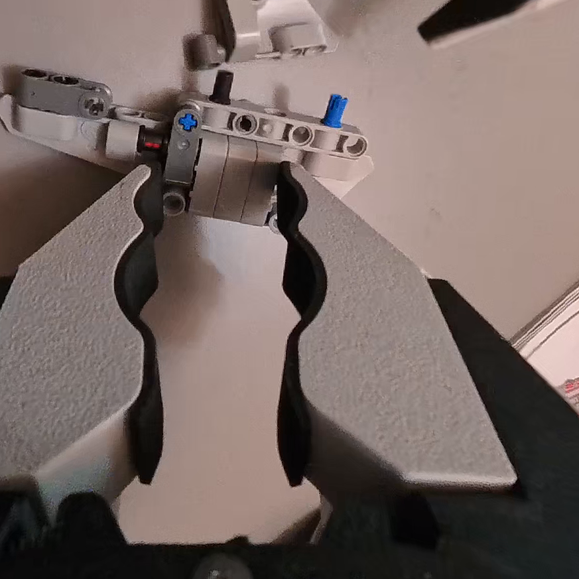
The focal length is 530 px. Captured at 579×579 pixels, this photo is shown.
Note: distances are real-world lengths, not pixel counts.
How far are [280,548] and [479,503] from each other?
2.5cm

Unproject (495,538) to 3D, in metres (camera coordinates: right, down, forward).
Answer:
(0.021, 0.026, 0.065)

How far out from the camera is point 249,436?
0.643 feet

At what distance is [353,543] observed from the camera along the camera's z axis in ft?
0.203

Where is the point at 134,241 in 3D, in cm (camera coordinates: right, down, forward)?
(-3.0, -0.9, 9.8)

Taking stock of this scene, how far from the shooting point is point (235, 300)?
0.178 meters

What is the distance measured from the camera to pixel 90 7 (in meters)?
0.132

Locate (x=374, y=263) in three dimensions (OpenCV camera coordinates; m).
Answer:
(0.015, -0.005, 0.100)

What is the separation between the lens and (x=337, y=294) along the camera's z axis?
0.092 meters

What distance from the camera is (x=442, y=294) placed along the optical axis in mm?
95

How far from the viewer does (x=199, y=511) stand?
19.7 centimetres

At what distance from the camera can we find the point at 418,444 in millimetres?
73

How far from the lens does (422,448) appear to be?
2.85 inches
